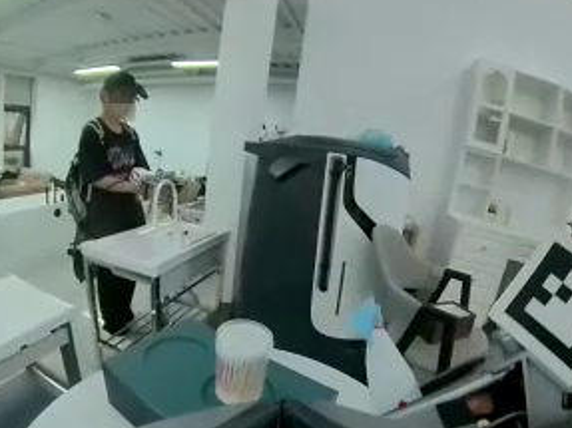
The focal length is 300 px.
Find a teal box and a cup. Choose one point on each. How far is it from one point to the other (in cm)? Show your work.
Teal box: at (158, 371), depth: about 33.3 cm
Cup: at (238, 359), depth: about 28.2 cm
Difference across the image: about 11.2 cm
Depth difference = 33.3 - 28.2 = 5.1 cm
Straight-line distance = sqrt(difference across the image^2 + depth difference^2) = sqrt(11.2^2 + 5.1^2) = 12.3 cm
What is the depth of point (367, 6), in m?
2.242
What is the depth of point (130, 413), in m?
0.314
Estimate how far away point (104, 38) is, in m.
4.011
